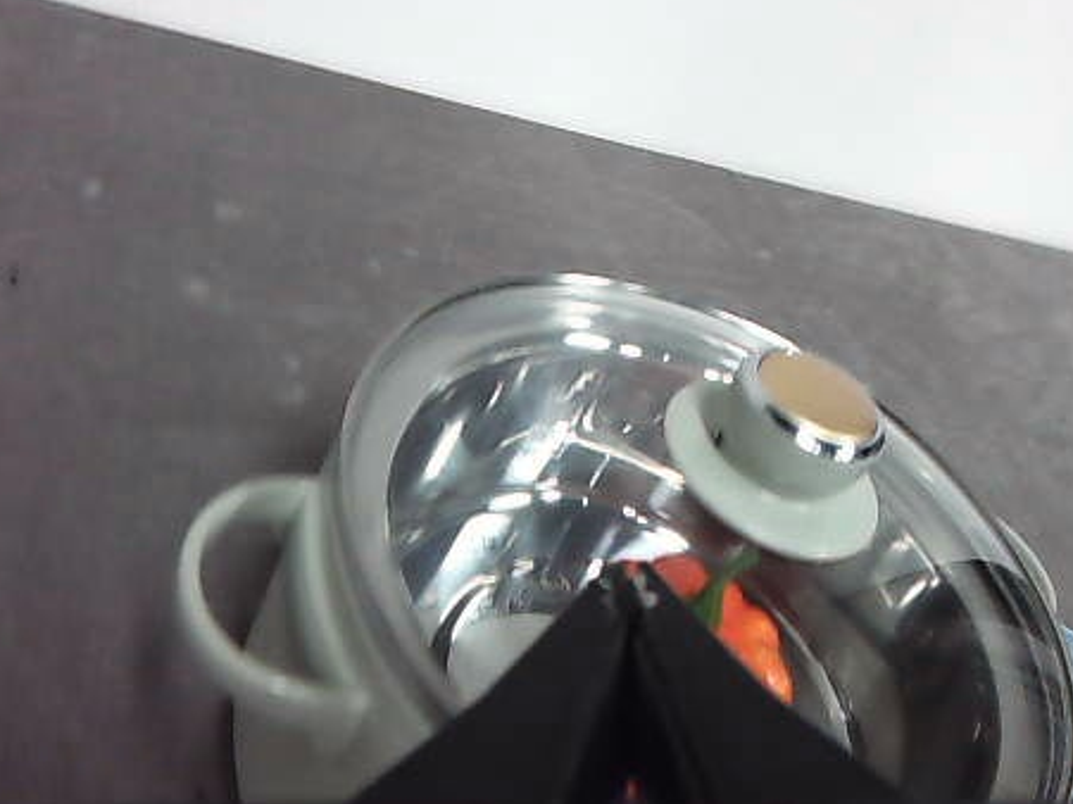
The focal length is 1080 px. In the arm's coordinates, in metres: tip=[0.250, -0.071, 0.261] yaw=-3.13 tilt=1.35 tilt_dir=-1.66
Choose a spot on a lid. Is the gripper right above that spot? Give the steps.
Lid: at (565, 426)
Spot straight below the gripper: below the image
Gap right in the image: about 0.035 m
Gap up in the image: about 0.237 m
Image right, in the arm's axes = (cos(yaw), sin(yaw)) = (cos(-3.13), sin(-3.13)) = (-1.000, -0.012)
Image up, in the arm's axes = (-sin(yaw), cos(yaw)) = (0.012, -1.000)
Move = gap right * image right + gap up * image up = 0.035 * (-1.000, -0.012) + 0.237 * (0.012, -1.000) = (-0.032, -0.237) m
Goal = tip + move = (0.250, -0.071) + (-0.032, -0.237) = (0.218, -0.308) m
Distance to move = sqrt((-0.032)^2 + (-0.237)^2) = 0.239 m
Lined up (within 0.02 m)? 0.239 >= 0.02, so no
